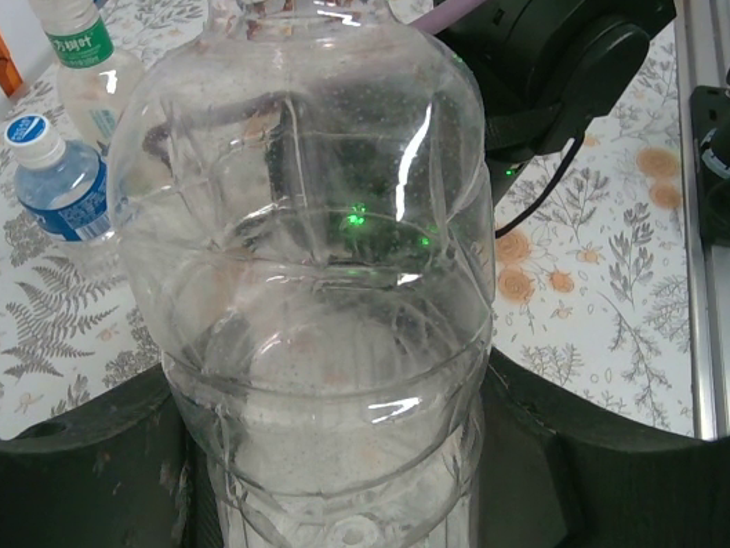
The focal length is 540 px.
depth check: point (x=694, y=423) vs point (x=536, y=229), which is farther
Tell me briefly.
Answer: For point (x=694, y=423) versus point (x=536, y=229), the deeper object is point (x=536, y=229).
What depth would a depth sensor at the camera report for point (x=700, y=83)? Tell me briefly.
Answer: Point (x=700, y=83) sits 57.7 cm from the camera.
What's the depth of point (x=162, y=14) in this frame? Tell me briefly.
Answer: The z-distance from the camera to point (x=162, y=14) is 66.9 cm.
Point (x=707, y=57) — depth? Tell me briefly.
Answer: Relative to the camera, point (x=707, y=57) sits at a depth of 60.0 cm.
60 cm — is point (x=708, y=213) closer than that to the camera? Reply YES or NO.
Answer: YES.
